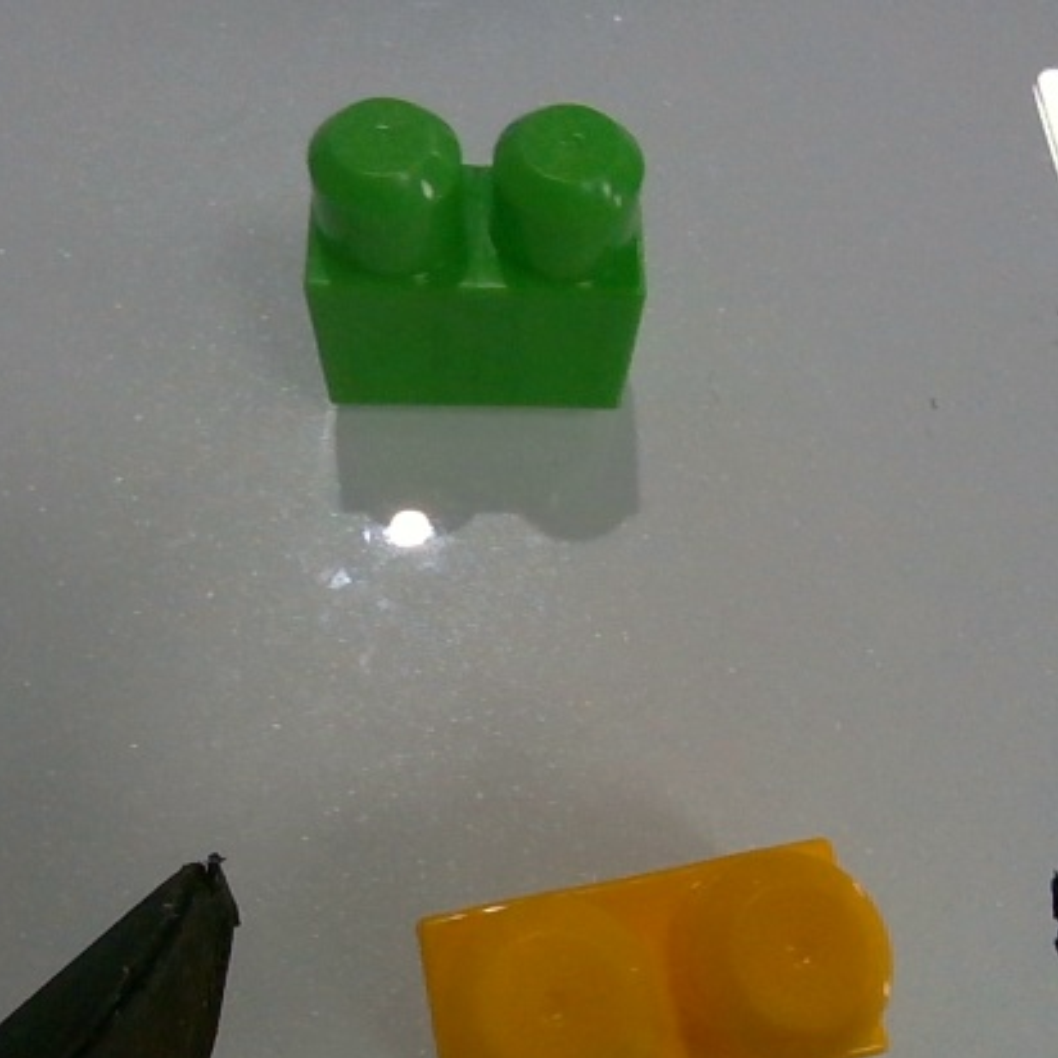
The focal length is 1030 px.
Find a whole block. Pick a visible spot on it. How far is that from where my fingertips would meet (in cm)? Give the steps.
Where the fingertips would meet: pixel (613, 846), depth ≈ 10.2 cm
Whole block: pixel (658, 989), depth ≈ 13.3 cm
Forward = object depth − fingertip depth = 13.3 − 10.2 = 3.1 cm
Right of the fingertips ≈ 0.9 cm
Down from the fingertips ≈ 2.5 cm
Total distance = √(forward² + right² + down²) = √(3.1² + 0.9² + 2.5²) = 4.1 cm
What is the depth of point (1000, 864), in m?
0.200
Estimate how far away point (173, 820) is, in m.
0.194
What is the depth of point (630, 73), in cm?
27.2
